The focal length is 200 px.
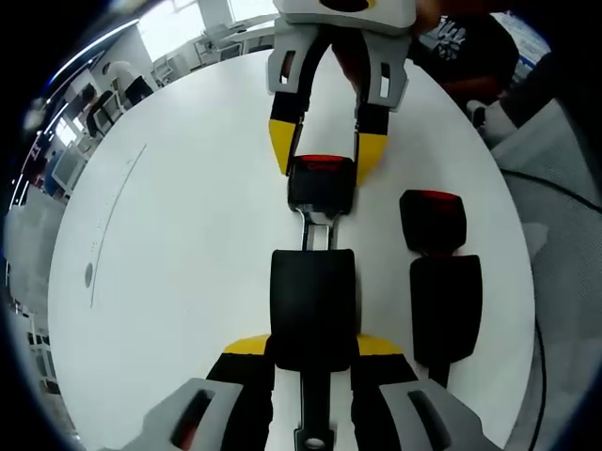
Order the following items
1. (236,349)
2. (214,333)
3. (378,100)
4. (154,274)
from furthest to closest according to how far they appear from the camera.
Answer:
(154,274), (214,333), (378,100), (236,349)

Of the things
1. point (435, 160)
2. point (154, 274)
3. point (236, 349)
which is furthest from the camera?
point (435, 160)

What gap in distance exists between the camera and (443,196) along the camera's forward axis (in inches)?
4.79

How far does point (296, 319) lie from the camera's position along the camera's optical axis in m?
0.102

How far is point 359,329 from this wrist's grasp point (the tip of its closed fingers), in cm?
3.0

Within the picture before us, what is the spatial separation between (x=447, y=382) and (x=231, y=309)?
0.566 feet

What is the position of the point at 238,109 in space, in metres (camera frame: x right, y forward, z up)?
(-0.105, 0.228, 0.190)

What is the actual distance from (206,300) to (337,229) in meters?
0.118

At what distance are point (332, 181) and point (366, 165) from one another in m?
0.030

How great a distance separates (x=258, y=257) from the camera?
0.147 metres

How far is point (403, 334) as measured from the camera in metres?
0.119

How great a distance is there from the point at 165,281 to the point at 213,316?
65 mm

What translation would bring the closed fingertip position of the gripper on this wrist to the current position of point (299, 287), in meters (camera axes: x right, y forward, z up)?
(-0.010, -0.009, 0.033)

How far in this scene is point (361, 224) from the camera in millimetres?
151

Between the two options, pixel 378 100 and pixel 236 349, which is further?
pixel 378 100

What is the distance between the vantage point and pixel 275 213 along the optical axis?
159mm

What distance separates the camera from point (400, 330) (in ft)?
0.395

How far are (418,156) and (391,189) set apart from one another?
0.061 m

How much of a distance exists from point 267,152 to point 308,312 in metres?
0.159

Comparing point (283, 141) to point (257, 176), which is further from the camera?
point (257, 176)

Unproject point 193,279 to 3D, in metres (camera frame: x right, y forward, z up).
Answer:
(-0.099, 0.145, -0.033)

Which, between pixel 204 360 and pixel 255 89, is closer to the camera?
pixel 204 360

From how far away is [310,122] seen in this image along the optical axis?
0.654ft

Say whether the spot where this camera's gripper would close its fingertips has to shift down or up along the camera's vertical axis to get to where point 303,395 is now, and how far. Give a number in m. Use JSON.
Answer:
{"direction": "down", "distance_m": 0.038}

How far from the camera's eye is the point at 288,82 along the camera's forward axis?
0.343 ft

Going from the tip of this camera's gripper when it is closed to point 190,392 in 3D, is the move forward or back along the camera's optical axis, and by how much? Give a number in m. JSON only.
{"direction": "back", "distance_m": 0.071}

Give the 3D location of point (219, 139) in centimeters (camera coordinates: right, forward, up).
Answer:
(-11.3, 20.4, 12.5)
